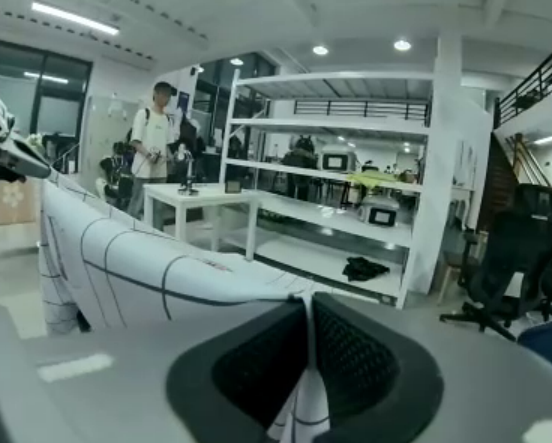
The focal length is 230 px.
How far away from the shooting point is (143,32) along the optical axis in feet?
9.117

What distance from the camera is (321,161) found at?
195.8cm

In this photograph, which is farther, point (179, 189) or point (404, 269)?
point (404, 269)

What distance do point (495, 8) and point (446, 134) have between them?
127.5 centimetres

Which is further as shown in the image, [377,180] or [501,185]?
[501,185]

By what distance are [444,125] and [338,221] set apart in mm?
1272

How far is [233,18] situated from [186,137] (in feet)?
10.368

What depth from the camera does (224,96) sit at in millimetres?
6311

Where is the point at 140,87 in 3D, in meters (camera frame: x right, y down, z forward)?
(-3.080, -2.752, 4.167)

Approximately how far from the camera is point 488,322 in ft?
3.836

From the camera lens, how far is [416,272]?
1.893 meters

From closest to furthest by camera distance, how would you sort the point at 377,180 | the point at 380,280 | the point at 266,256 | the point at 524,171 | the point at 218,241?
the point at 377,180
the point at 380,280
the point at 266,256
the point at 218,241
the point at 524,171

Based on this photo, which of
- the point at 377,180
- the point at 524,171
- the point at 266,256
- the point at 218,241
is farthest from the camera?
the point at 524,171

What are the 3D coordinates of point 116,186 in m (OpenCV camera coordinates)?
(-2.602, -0.470, 3.370)

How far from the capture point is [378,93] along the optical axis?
1.800 metres

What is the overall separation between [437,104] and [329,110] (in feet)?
24.398

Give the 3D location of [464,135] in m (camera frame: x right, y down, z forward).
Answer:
(3.295, -1.421, 2.971)

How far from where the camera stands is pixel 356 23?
178.2 centimetres

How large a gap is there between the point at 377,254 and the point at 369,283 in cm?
62.2

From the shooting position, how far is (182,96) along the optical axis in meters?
5.008

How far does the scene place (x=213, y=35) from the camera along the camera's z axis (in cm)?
281.0

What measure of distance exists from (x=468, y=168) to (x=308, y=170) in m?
3.399

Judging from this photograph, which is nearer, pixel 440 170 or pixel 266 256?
pixel 440 170
